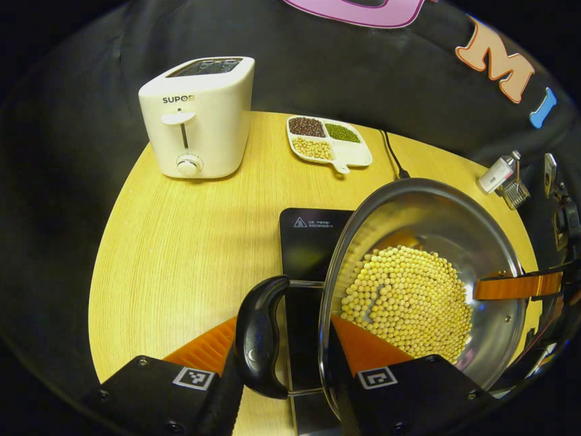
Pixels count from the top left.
Judge whether the point at (371, 147) lies more than 1 m away from the camera.
no
Give me the difference in range between the point at (198, 148) and the point at (389, 197), the first being farther.
0.081 m
From where the camera is, is the point at (225, 287) the more distant one compared to the point at (351, 265)?
yes
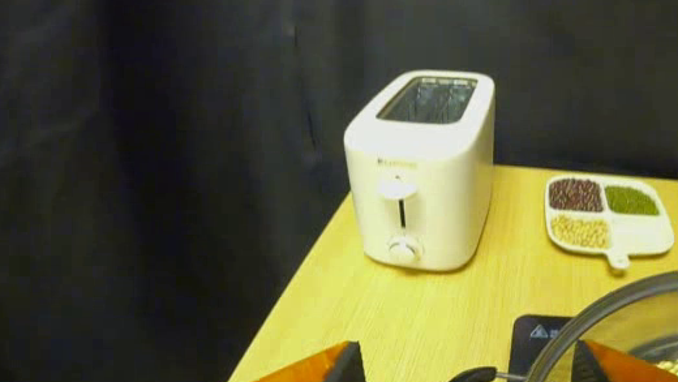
Judge whether the point at (489, 262) lies more than 0.3 m away from the camera.
yes
From where the camera is, is the point at (471, 123) the more distant one compared to the point at (188, 84)?
no
